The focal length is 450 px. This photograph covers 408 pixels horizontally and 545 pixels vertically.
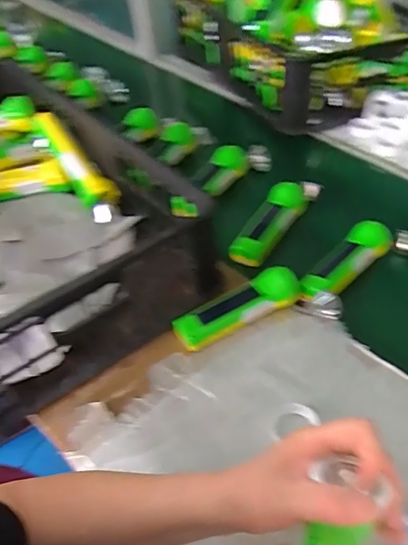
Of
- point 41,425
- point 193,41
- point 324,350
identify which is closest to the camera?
point 41,425

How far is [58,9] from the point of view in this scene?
3.227ft

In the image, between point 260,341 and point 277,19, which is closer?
point 260,341

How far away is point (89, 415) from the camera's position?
490 millimetres

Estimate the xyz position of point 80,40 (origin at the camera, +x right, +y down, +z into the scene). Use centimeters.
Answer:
(-20.6, -38.5, 97.0)

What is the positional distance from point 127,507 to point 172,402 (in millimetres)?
188

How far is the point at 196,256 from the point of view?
56.4 centimetres

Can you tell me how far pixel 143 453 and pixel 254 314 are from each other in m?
0.219

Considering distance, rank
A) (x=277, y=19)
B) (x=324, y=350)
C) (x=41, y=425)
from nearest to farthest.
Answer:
(x=41, y=425)
(x=324, y=350)
(x=277, y=19)

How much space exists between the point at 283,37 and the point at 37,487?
2.661 ft

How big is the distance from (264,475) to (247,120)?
2.777 ft

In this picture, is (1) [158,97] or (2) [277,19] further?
(1) [158,97]

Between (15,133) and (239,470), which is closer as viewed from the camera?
(239,470)

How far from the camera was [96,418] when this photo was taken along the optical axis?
0.487 metres

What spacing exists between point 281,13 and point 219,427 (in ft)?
2.291

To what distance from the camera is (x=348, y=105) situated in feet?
2.924

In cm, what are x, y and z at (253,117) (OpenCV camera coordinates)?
(10.9, -28.9, 98.8)

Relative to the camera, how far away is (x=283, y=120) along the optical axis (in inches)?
35.10

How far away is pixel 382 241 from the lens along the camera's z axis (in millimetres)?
640

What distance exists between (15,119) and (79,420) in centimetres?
42.3

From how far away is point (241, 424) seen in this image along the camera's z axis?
47.0 centimetres

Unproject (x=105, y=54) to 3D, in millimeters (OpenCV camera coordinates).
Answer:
(-161, -363, 956)

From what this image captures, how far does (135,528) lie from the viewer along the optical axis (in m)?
0.308
